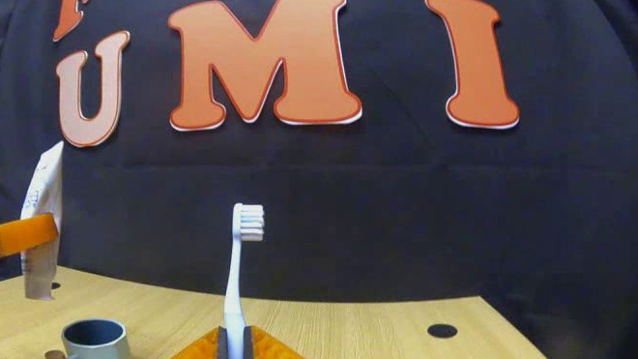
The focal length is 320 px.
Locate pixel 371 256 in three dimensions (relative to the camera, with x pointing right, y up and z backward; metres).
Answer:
(0.102, -0.156, -0.550)

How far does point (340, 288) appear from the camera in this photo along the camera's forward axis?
0.568 meters

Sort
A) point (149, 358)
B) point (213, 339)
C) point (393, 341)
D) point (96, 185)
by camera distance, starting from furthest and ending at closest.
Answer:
point (96, 185) > point (393, 341) > point (149, 358) > point (213, 339)

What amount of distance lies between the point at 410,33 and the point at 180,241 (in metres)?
0.650

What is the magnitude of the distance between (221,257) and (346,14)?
58.7cm

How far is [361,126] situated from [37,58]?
37.87 inches

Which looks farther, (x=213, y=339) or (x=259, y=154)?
(x=259, y=154)

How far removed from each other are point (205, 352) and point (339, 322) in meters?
0.444

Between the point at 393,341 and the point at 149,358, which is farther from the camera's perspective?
the point at 393,341

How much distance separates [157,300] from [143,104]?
483 millimetres

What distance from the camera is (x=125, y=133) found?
0.575 meters

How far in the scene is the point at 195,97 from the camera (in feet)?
1.772

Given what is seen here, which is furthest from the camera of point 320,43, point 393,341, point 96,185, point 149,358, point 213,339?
point 96,185

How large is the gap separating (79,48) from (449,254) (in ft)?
3.351

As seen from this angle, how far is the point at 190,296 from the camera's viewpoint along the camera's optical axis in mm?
580

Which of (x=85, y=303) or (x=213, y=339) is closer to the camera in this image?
(x=213, y=339)

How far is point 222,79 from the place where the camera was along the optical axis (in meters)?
0.528

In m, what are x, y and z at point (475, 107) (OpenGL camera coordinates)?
(0.282, 0.139, -0.480)

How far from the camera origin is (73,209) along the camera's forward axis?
0.619 meters

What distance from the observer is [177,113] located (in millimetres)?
550

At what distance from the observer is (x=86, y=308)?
440 mm

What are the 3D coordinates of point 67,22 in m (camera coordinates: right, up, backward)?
(-0.678, 0.558, -0.569)

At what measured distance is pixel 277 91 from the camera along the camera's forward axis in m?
0.519
